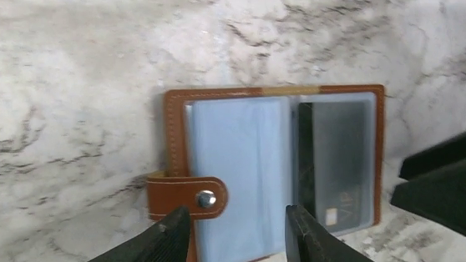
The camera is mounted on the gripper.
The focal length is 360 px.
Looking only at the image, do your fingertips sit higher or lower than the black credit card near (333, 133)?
lower

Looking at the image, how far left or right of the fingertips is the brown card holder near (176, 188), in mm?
left 30

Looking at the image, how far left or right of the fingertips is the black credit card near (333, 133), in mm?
right 58

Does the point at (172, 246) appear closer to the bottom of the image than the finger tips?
yes

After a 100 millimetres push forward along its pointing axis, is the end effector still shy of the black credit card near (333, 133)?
no

